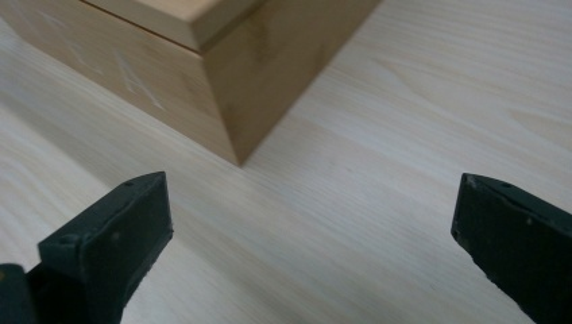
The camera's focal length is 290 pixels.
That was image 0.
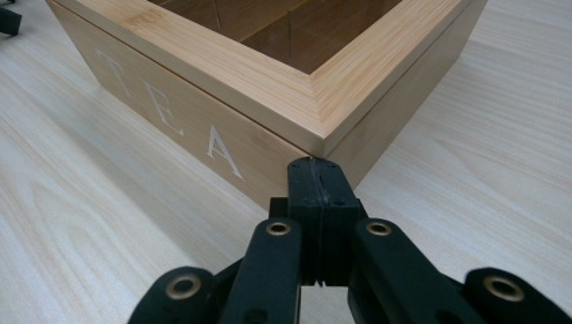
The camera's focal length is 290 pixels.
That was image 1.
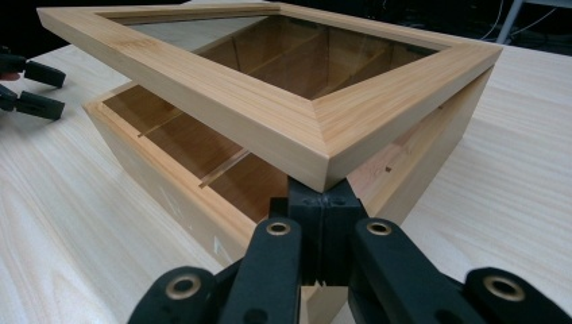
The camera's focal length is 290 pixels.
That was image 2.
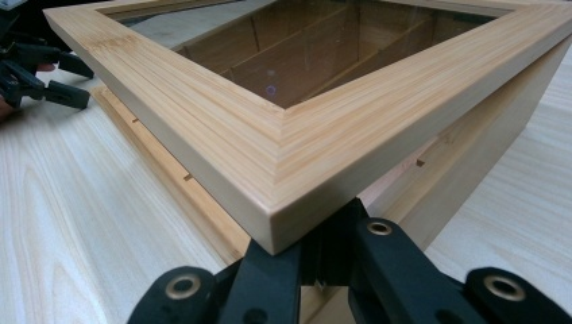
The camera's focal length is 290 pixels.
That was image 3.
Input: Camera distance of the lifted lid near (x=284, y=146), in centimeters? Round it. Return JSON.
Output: {"result_cm": 7}
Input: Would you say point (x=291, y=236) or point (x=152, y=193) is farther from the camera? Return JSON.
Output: {"result": "point (x=152, y=193)"}
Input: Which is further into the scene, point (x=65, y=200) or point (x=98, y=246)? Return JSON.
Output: {"result": "point (x=65, y=200)"}
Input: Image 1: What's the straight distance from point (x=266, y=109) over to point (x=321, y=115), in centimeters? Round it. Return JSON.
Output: {"result_cm": 2}
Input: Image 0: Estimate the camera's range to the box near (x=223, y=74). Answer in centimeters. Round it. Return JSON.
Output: {"result_cm": 11}
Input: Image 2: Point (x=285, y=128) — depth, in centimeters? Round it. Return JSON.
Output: {"result_cm": 8}
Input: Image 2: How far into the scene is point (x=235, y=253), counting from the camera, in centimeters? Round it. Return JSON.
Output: {"result_cm": 15}
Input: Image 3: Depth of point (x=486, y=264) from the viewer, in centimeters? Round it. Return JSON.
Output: {"result_cm": 16}
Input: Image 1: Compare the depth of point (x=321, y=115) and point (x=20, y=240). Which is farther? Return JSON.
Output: {"result": "point (x=20, y=240)"}
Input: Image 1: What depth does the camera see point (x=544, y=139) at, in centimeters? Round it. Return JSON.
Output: {"result_cm": 21}
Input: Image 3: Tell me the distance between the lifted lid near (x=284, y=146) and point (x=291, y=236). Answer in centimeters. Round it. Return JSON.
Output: {"result_cm": 2}
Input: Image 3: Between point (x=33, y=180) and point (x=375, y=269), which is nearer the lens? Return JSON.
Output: {"result": "point (x=375, y=269)"}
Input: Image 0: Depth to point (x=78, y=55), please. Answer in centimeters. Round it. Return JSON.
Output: {"result_cm": 18}
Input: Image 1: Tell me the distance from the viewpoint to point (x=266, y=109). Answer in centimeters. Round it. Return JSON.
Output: {"result_cm": 9}
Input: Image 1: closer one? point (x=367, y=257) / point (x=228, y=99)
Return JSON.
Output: {"result": "point (x=367, y=257)"}
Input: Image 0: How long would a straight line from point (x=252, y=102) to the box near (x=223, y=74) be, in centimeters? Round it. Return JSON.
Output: {"result_cm": 3}
